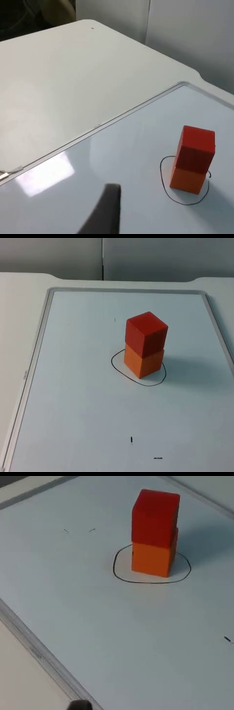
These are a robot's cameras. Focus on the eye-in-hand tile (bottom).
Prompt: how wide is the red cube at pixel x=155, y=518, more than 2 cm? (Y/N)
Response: Y.

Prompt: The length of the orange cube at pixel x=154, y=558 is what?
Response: About 11 cm.

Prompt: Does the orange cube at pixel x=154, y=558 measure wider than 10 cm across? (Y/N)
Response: N.

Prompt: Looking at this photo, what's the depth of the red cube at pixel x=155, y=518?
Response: About 53 cm.

